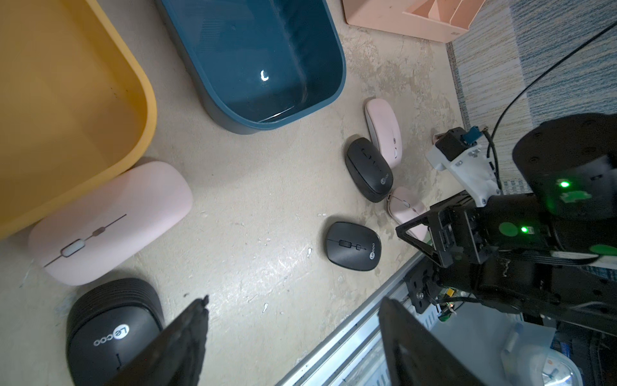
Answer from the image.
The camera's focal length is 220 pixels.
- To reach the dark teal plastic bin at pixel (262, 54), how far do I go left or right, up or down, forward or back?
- 45 mm left, 105 mm up and 239 mm forward to get there.
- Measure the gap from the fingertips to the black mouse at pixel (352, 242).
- Approximately 209 mm.
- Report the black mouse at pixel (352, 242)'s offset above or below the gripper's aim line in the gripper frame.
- The TCP, moving up or down in the gripper frame to center on the black mouse at pixel (352, 242), needs to go 105 mm down.
